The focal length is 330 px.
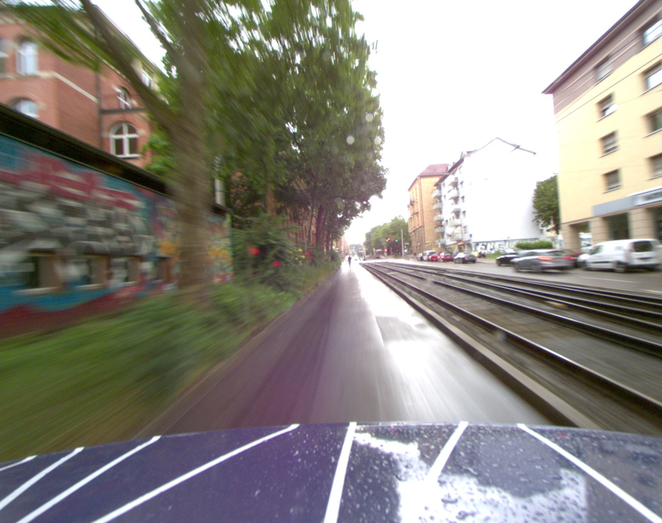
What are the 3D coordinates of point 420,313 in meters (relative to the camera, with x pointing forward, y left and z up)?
(8.30, -2.34, -1.33)

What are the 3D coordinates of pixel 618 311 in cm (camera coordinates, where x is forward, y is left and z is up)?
(681, -640, -112)

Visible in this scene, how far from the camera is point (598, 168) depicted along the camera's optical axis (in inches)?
930

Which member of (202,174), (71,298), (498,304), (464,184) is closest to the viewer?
(202,174)

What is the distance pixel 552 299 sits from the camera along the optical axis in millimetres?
9073

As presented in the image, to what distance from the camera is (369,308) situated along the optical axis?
972 cm

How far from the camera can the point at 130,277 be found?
34.7ft

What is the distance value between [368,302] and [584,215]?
25469 mm

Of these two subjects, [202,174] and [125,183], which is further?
[125,183]

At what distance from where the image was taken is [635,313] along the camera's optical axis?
6422mm

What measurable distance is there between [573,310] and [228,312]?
786 centimetres

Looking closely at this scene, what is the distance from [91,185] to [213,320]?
234 inches

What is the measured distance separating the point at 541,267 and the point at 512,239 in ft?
133

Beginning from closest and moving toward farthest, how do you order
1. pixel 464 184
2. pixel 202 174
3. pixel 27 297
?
pixel 202 174 → pixel 27 297 → pixel 464 184

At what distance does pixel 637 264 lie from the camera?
15.7m

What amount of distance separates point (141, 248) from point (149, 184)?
3038mm

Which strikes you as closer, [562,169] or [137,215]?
[137,215]

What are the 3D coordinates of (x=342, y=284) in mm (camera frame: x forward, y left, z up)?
(19250, -800, -1373)

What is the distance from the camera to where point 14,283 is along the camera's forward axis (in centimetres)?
687

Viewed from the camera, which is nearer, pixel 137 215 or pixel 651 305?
pixel 651 305

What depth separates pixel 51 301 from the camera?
7.60 metres

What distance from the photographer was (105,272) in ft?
30.3

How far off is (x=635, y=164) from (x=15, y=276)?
30542 mm
